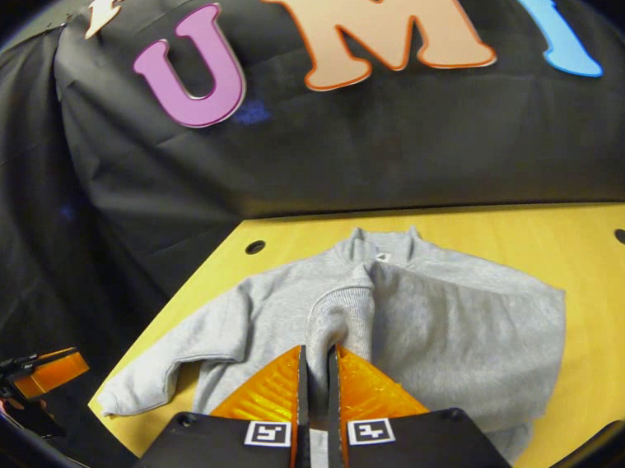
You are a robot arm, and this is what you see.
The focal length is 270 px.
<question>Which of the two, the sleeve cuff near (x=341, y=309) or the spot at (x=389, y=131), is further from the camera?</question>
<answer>The spot at (x=389, y=131)</answer>
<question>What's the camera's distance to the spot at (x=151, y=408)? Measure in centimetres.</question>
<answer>26.8 cm</answer>
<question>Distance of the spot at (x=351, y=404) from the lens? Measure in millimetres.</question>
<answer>77 mm</answer>
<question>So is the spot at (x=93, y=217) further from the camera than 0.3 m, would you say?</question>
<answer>Yes</answer>
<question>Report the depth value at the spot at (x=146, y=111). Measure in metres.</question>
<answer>0.480 m</answer>
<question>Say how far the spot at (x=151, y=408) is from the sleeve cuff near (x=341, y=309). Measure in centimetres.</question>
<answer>40.0 cm</answer>
